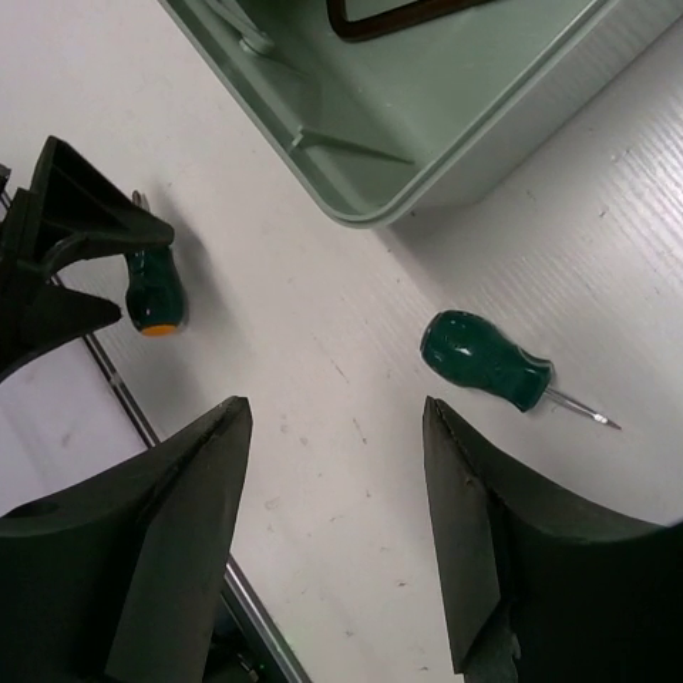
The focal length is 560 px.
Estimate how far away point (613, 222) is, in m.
0.24
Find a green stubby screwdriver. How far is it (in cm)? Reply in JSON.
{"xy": [464, 347], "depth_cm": 25.5}
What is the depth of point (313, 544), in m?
0.35
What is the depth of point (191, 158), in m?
0.35
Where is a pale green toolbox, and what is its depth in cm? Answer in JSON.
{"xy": [407, 120], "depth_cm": 27.9}
